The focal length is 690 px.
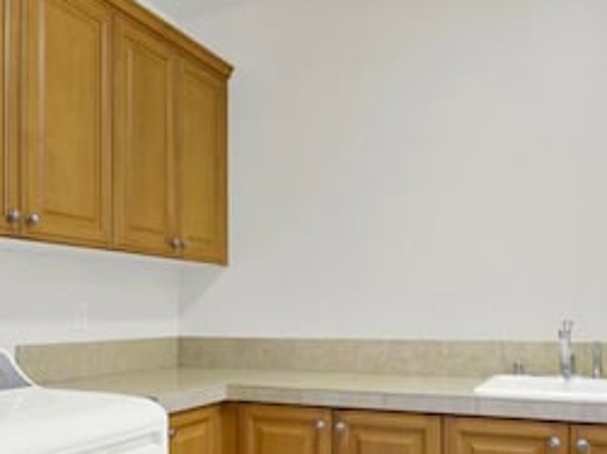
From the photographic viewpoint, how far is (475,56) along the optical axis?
9.82 feet

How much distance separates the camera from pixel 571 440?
6.89 feet

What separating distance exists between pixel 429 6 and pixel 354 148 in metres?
0.64

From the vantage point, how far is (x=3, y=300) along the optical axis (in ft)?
7.81

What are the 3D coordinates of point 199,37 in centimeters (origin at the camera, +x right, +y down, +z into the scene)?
(-52, -91, 352)

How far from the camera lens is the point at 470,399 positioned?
2217 millimetres

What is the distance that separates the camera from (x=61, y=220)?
2254 mm

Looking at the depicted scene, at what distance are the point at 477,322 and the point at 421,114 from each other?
900 mm

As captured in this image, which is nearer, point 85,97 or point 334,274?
point 85,97

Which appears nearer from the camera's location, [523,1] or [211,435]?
[211,435]

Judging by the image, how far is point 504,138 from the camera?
2.91 meters

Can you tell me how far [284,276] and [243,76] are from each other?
98 cm

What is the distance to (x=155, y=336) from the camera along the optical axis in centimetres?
320

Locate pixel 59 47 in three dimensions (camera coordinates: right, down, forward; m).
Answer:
(-0.81, -0.58, 2.31)

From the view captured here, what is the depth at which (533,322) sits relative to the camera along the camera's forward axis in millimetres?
2769

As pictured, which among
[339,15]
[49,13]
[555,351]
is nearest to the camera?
[49,13]

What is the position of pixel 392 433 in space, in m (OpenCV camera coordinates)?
(0.30, 0.71, 2.31)

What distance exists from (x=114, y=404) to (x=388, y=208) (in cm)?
163

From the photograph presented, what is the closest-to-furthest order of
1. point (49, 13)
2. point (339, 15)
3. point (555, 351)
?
point (49, 13) → point (555, 351) → point (339, 15)

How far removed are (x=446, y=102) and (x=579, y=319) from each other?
1.03m

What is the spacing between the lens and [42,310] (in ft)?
8.38

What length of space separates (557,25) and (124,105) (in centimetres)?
168

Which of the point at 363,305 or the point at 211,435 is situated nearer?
the point at 211,435
